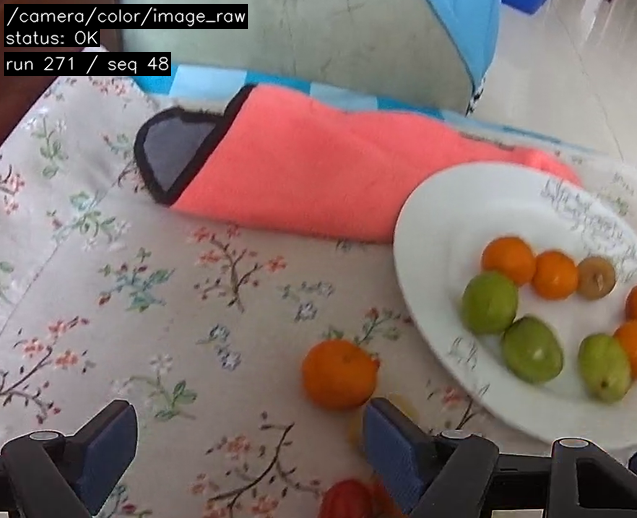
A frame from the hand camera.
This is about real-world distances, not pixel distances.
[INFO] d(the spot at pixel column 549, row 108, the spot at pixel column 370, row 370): 46in
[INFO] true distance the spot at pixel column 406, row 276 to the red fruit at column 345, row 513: 5in
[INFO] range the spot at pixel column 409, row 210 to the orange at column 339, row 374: 5in
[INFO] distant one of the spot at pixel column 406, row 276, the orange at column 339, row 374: The spot at pixel column 406, row 276
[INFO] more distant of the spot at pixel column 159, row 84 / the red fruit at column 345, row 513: The spot at pixel column 159, row 84
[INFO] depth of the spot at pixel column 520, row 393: 10in
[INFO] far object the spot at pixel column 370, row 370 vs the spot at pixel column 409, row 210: The spot at pixel column 409, row 210
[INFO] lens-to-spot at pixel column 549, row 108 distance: 46in
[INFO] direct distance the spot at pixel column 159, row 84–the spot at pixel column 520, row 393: 14in
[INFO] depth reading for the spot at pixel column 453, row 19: 15in
